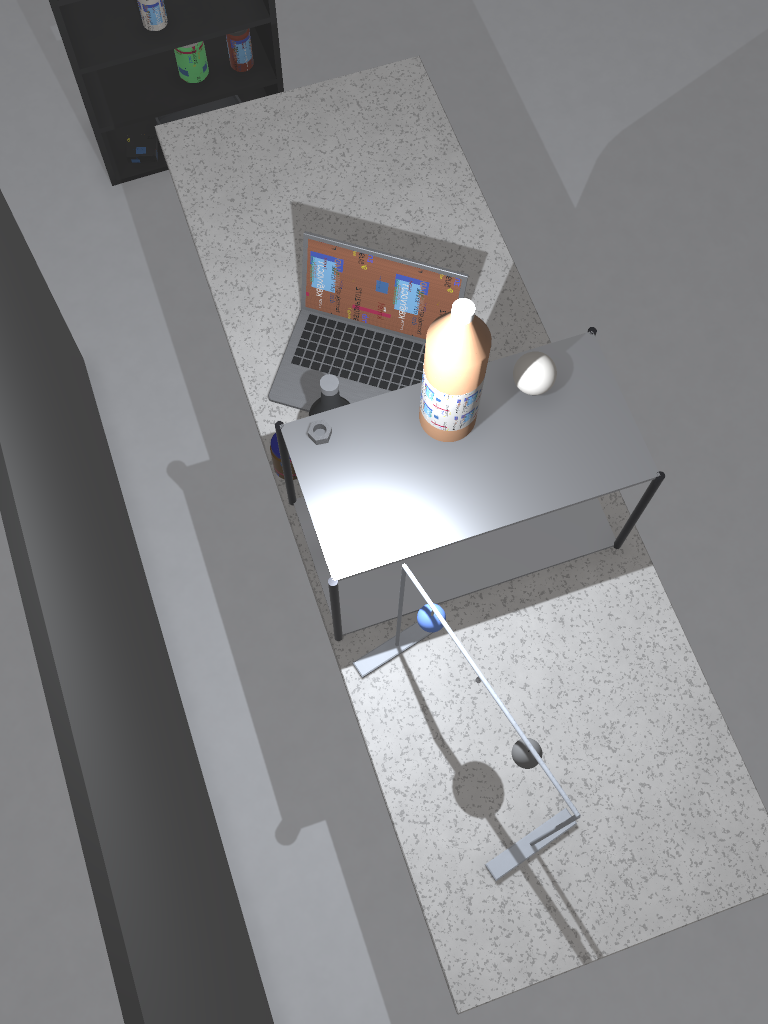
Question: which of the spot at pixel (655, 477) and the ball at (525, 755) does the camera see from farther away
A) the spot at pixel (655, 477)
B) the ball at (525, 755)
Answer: A)

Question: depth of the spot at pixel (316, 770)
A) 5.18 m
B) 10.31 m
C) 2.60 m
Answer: C)

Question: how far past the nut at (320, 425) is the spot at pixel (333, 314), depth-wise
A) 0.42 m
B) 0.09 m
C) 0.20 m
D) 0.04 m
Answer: A)

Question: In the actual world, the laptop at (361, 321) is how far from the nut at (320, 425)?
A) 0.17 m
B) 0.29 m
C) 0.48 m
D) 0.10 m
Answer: C)

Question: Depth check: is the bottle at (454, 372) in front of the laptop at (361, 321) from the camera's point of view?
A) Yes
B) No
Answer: A)

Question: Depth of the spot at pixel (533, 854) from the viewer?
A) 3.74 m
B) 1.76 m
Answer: B)

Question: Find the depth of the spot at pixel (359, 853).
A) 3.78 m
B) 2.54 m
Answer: B)

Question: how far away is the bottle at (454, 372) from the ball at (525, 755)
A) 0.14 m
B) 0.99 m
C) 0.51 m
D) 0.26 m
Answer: C)

